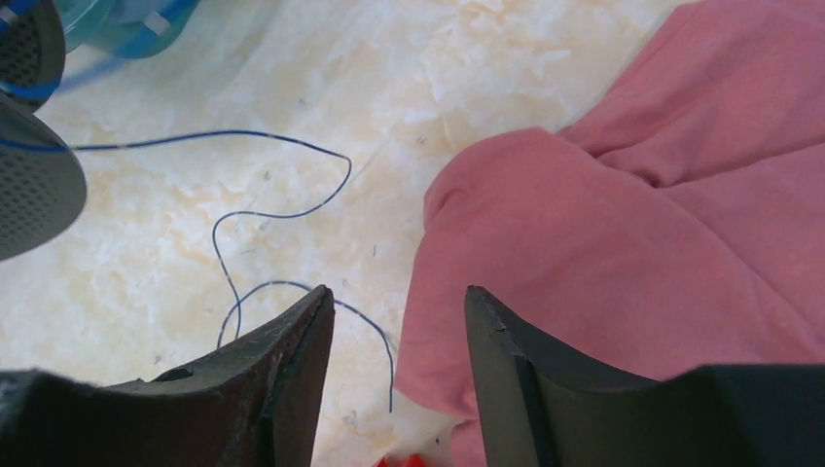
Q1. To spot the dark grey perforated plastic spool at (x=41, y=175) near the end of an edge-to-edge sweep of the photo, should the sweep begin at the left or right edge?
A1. Right.

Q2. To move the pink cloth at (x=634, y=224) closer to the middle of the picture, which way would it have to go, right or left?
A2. Left.

